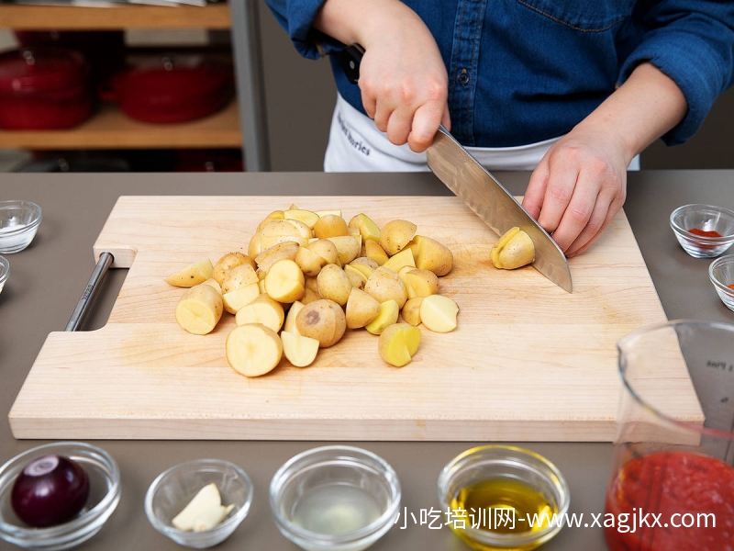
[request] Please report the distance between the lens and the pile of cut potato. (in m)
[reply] It's about 1.1 meters away.
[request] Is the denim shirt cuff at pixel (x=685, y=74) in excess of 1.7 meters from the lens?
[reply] No.
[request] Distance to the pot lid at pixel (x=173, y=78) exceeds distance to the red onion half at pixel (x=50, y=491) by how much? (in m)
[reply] The gap is 1.2 meters.
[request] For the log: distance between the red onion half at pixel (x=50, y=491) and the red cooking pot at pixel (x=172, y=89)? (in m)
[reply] Estimated: 1.3 meters.
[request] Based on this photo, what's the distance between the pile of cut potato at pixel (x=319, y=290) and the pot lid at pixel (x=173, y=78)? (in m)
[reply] Straight line: 1.1 meters.
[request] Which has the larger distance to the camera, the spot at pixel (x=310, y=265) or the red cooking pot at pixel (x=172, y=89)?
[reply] It's the red cooking pot at pixel (x=172, y=89).
